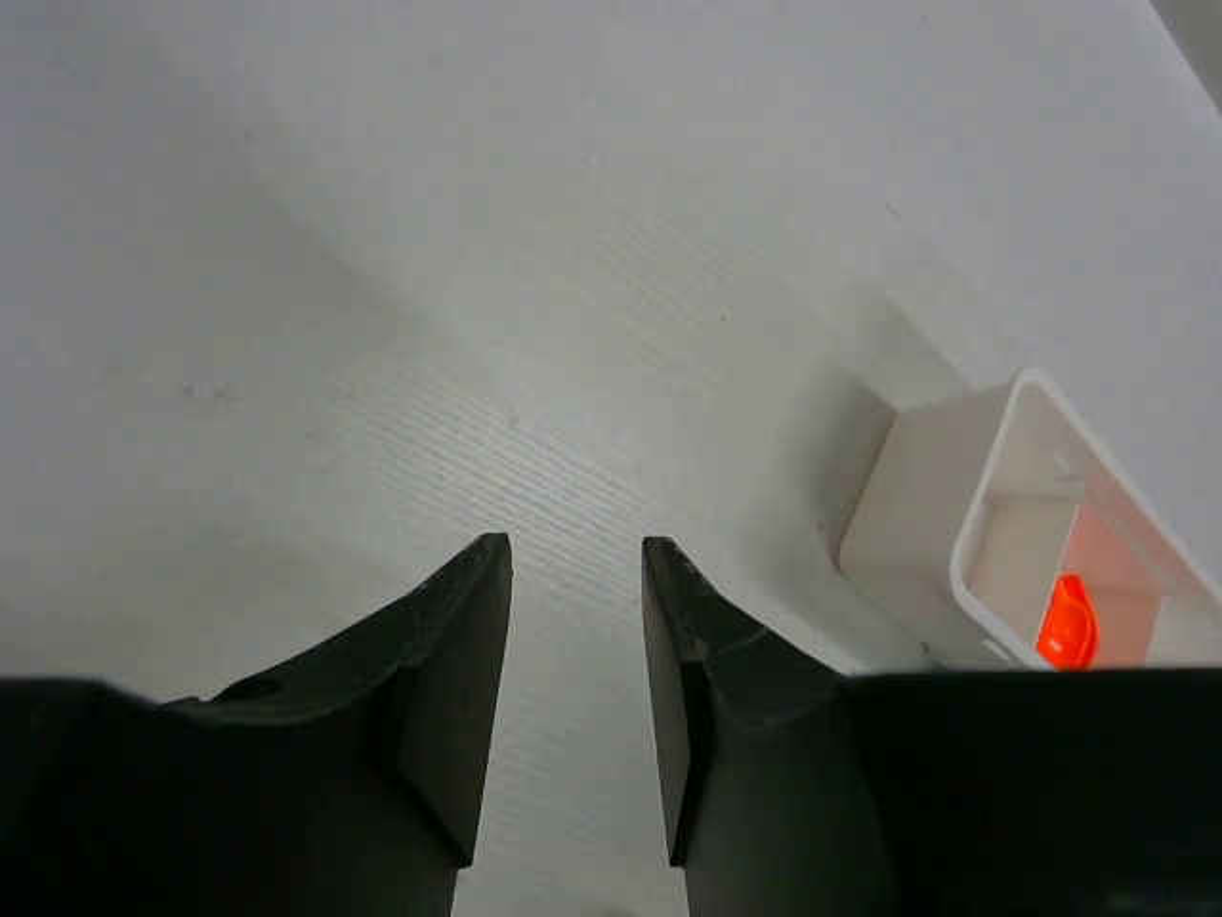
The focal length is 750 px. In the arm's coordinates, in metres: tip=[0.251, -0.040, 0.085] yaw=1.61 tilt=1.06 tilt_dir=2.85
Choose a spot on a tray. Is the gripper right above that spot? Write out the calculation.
Tray: at (917, 516)
Where the gripper would land: (455, 544)
Offset right in the image ~ 0.158 m
Offset up in the image ~ 0.008 m
Image right, in the arm's axes = (cos(yaw), sin(yaw)) = (cos(1.61), sin(1.61)) = (-0.039, 0.999)
Image up, in the arm's axes = (-sin(yaw), cos(yaw)) = (-0.999, -0.039)
Move = offset right * image right + offset up * image up = 0.158 * (-0.039, 0.999) + 0.008 * (-0.999, -0.039) = (-0.014, 0.158) m
New position = tip + move = (0.251, -0.040) + (-0.014, 0.158) = (0.237, 0.118) m
Length of the move = sqrt((-0.014)**2 + 0.158**2) = 0.159 m
Lined up (within 0.02 m)? 0.159 >= 0.02, so no
